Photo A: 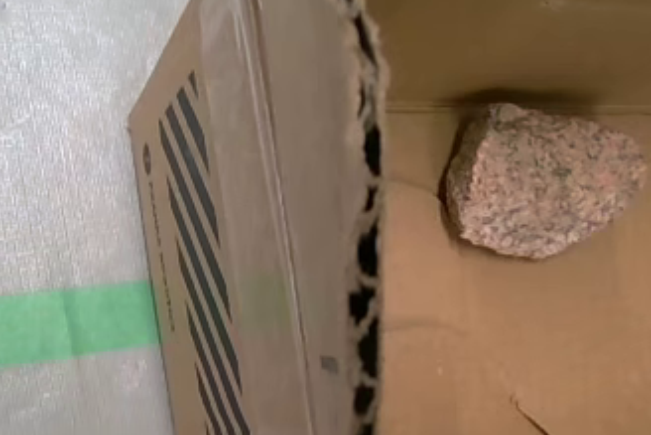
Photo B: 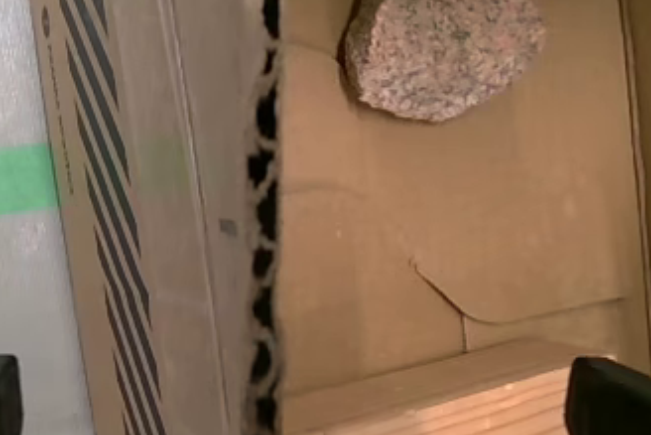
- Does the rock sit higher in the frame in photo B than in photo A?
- Yes.
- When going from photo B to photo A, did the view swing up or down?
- Up.
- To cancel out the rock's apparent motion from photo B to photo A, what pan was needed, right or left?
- Right.
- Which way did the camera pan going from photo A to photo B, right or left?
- Right.
